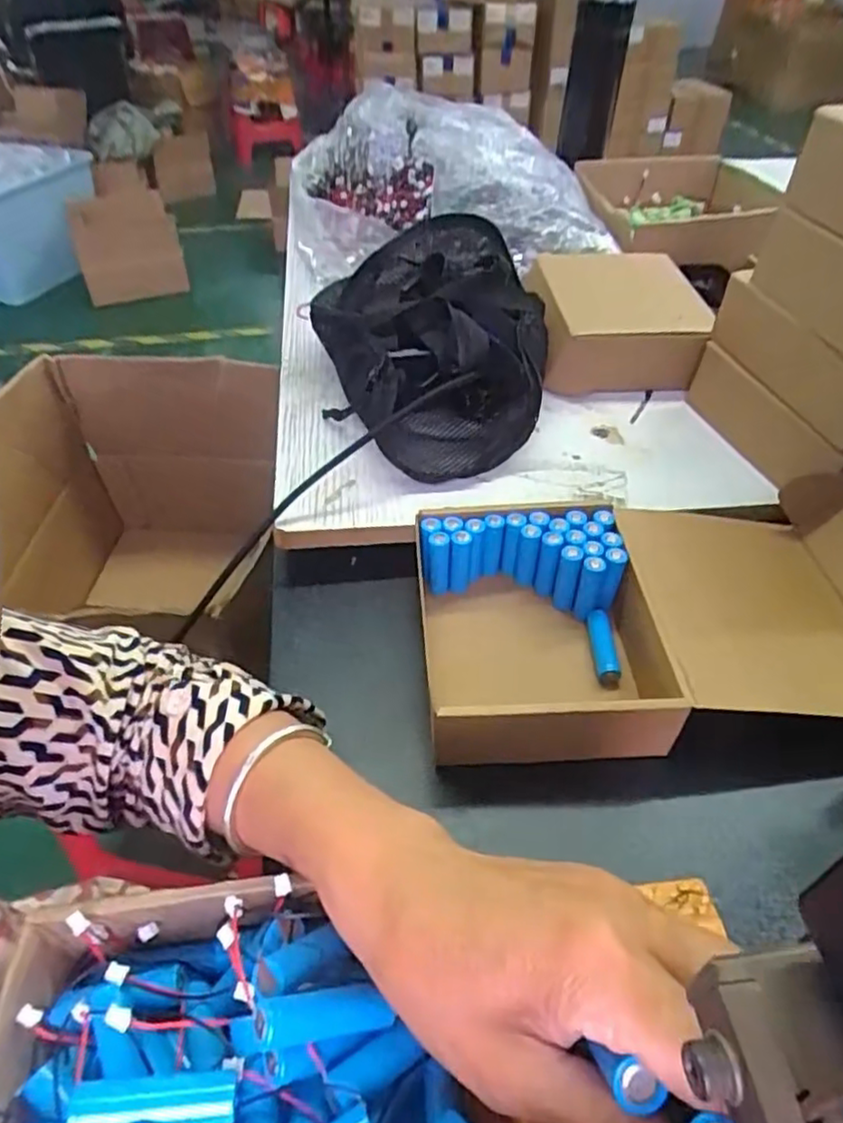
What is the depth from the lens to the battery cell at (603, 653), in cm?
41.1
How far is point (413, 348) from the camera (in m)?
0.50
